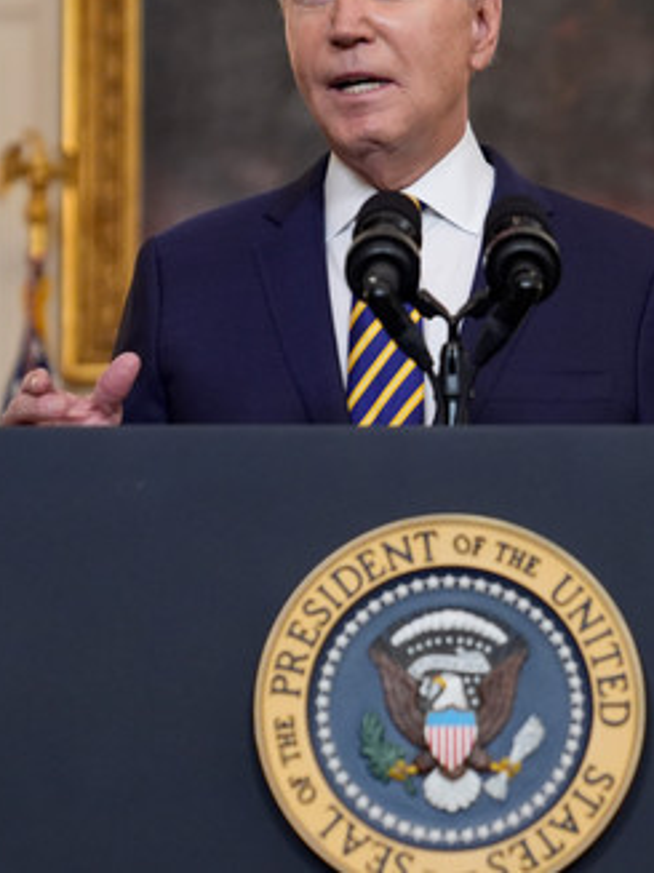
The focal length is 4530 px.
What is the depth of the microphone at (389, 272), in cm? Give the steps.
Edges: (404, 194), (418, 367)
True size across the view ≈ 14.5 cm
Apparent size = √((418 - 404)² + (367 - 194)²) = 174 px
Depth = focal length × true size / apparent size = 4530 × 14.5 / 174 = 377.5 cm
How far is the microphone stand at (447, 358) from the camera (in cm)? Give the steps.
Edges: (432, 293), (432, 423)
True size across the view ≈ 10.7 cm
Apparent size = 423 - 293 = 130 px
Depth = focal length × true size / apparent size = 4530 × 10.7 / 130 = 372.9 cm
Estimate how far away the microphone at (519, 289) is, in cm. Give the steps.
Edges: (515, 195), (480, 369)
True size across the view ≈ 14.9 cm
Apparent size = √((515 - 480)² + (369 - 195)²) = 177 px
Depth = focal length × true size / apparent size = 4530 × 14.9 / 177 = 381.3 cm
